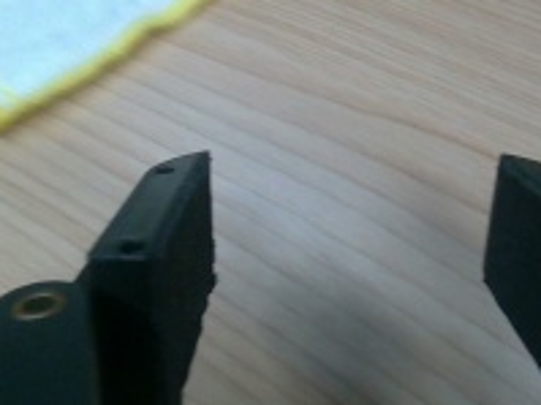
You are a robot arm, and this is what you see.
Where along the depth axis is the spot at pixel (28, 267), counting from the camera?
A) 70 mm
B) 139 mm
B
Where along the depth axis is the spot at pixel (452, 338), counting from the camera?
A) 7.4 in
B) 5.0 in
B
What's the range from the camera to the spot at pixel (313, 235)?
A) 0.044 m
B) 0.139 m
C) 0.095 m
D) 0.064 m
B
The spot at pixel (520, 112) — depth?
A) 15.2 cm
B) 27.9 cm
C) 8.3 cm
A
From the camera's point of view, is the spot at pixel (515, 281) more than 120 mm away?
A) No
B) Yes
A
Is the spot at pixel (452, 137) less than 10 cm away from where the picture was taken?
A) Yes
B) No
B
